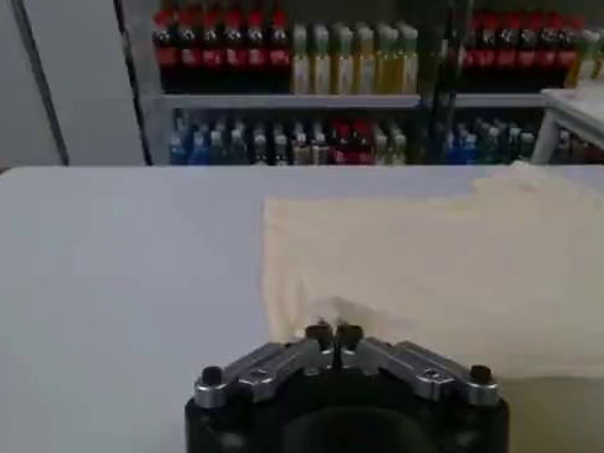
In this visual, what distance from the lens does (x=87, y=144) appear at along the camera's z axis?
78.17 inches

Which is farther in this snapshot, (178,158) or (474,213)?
(178,158)

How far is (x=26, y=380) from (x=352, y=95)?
4.076ft

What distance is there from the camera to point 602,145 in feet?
3.280

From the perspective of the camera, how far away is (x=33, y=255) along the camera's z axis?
1.523ft

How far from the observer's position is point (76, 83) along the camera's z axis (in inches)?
72.59

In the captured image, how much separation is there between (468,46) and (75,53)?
161.0 cm

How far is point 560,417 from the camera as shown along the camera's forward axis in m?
0.295

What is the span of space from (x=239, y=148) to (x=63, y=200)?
878 mm

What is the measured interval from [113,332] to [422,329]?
28.1 centimetres

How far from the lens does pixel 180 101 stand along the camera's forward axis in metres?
1.319

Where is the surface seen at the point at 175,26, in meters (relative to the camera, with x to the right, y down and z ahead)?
(-0.392, -0.619, 1.264)

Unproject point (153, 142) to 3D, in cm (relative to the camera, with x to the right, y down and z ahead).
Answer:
(-49.0, -27.8, 134.8)

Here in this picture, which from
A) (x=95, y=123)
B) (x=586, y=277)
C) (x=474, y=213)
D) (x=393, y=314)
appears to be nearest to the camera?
(x=393, y=314)

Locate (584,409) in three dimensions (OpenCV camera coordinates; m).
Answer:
(0.216, 0.139, 0.301)

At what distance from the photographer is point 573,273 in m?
0.446

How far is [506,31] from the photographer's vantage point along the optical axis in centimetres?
131.1

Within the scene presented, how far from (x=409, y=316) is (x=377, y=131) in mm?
1196

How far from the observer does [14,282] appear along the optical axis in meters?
0.422

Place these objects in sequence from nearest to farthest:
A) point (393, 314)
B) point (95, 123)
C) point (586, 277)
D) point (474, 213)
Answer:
point (393, 314) → point (586, 277) → point (474, 213) → point (95, 123)

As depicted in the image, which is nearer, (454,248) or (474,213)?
(454,248)

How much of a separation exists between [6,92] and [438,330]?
2.191m
